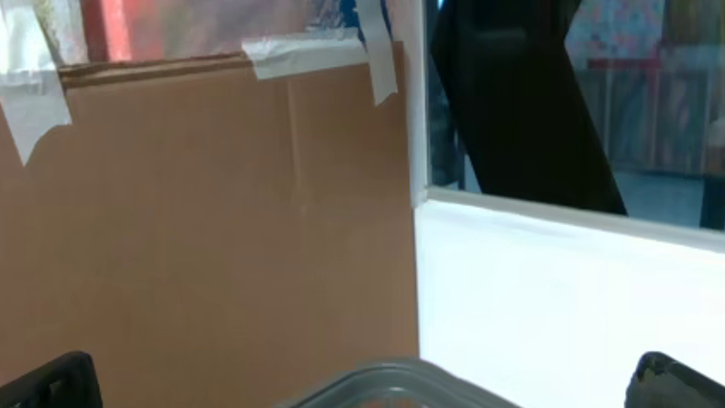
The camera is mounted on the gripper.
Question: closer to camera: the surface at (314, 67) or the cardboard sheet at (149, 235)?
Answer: the cardboard sheet at (149, 235)

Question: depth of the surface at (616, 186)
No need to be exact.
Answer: Roughly 682 mm.

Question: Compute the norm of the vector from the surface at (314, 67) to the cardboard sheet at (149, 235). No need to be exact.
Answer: Close to 275 mm.

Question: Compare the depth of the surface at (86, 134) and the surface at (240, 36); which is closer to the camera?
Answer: The closer one is the surface at (86, 134).

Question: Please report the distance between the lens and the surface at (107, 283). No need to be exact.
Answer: Approximately 523 mm.

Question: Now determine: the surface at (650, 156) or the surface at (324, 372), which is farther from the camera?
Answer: That would be the surface at (324, 372).

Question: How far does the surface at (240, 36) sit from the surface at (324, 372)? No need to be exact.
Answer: Around 444 mm.

